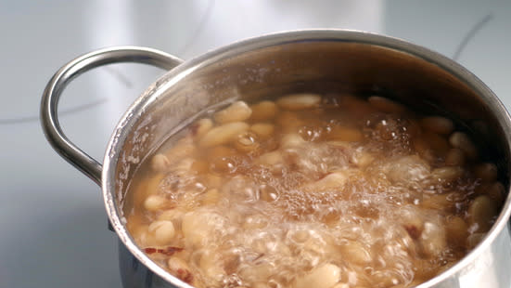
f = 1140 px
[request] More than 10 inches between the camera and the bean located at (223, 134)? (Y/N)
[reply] Y
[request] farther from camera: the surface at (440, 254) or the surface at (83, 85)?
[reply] The surface at (83, 85) is the more distant one.
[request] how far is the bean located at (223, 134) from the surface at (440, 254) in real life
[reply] Estimated: 4.5 inches.
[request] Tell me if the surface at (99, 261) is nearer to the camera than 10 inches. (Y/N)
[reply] N
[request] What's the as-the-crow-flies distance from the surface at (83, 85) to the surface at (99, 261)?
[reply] roughly 4.7 inches
